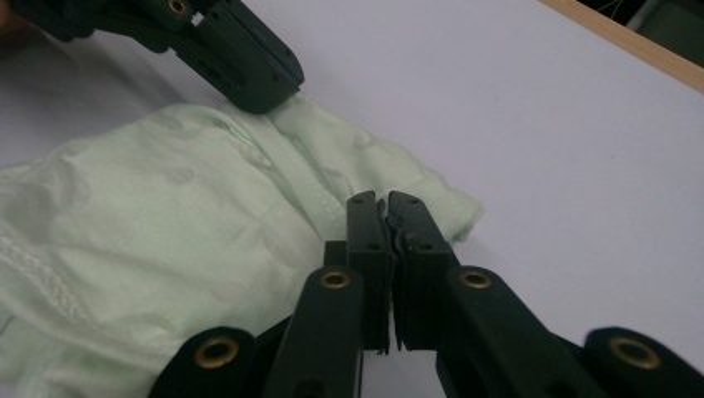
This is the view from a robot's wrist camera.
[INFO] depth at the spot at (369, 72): 19.0 cm.
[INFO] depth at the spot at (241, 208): 9.8 cm.
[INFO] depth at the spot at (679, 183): 18.2 cm.
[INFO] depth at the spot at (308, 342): 5.2 cm.
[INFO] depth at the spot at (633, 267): 14.7 cm.
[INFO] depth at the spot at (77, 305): 7.6 cm.
